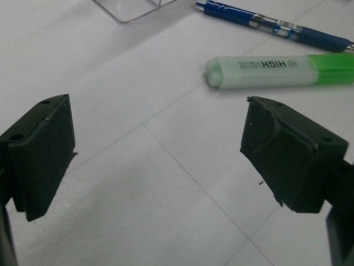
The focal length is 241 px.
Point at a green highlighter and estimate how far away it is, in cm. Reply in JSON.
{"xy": [285, 72], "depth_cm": 17.5}
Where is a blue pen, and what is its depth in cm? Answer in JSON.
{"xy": [278, 27], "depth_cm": 20.9}
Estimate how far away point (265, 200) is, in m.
0.142
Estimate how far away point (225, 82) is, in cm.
17.2
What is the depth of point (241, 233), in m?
0.132
